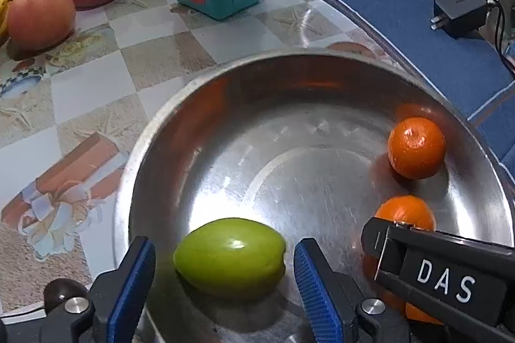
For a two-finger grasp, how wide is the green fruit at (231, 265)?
5.1 centimeters
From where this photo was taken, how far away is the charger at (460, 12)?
26.3 centimeters
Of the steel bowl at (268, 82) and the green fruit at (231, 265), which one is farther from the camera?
the steel bowl
